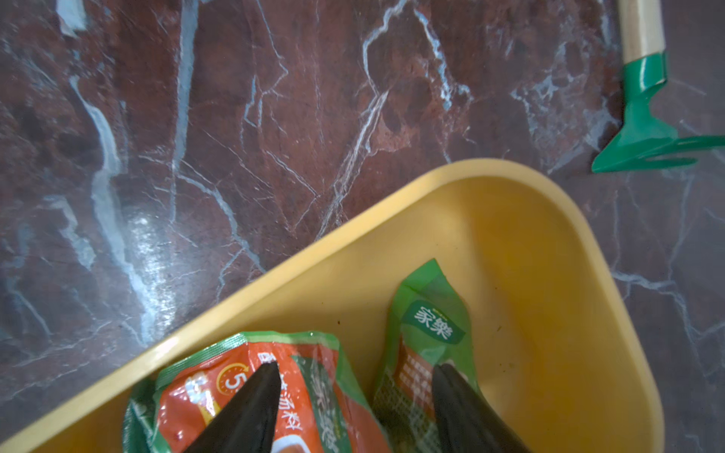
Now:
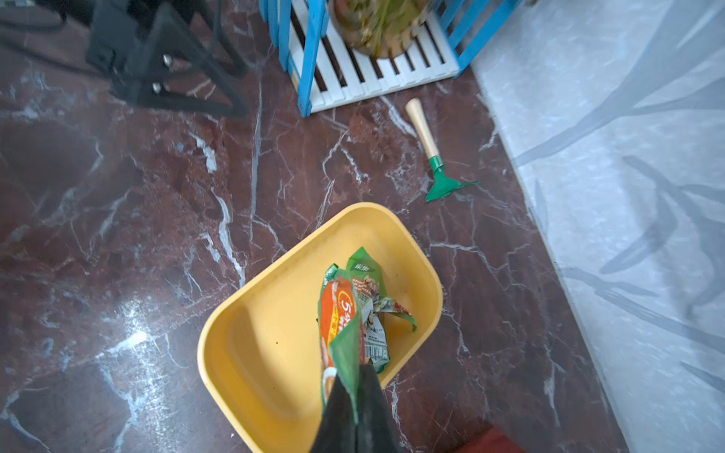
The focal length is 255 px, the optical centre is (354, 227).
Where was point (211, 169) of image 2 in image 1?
[70, 25]
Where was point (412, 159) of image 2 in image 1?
[580, 60]
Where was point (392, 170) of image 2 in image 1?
[530, 84]
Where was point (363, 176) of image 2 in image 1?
[457, 90]
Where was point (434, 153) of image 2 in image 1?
[650, 48]
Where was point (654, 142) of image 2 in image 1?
out of view
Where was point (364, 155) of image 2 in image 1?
[468, 36]
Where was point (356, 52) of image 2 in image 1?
out of view
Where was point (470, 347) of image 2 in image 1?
out of view
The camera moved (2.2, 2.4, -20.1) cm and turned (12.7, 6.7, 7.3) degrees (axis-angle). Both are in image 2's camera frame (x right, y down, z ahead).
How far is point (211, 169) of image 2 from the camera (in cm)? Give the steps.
Match in image 1: (70, 25)
Lens distortion: small, but non-square pixels can throw off triangulation
Depth: about 31.9 cm
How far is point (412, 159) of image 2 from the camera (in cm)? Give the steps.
Match in image 1: (580, 60)
Lens distortion: small, but non-square pixels can throw off triangulation
Depth: about 40.0 cm
